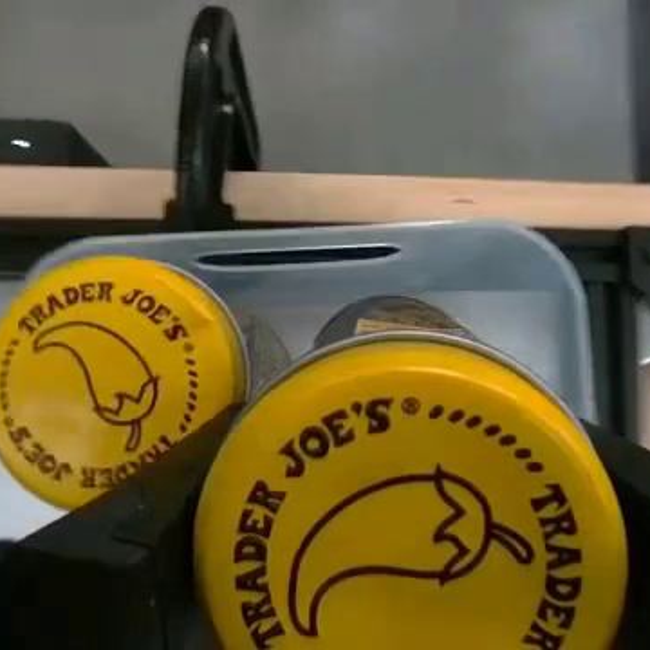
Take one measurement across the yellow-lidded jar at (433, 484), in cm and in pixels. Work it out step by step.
Physical span ≈ 4.6 cm
Endpoints: (206, 484), (611, 484)
Apparent span = 611 - 206 = 405 px
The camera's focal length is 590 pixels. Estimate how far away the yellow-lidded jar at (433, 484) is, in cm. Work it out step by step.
Depth = focal length · physical span / apparent span = 590 · 4.6 / 405 = 6.7 cm
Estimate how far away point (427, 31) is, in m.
1.12
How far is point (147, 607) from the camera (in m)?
0.06
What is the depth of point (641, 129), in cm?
113.4
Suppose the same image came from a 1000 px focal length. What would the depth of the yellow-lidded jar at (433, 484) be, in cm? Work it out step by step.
Depth = focal length · physical span / apparent span = 1000 · 4.6 / 405 = 11.4 cm
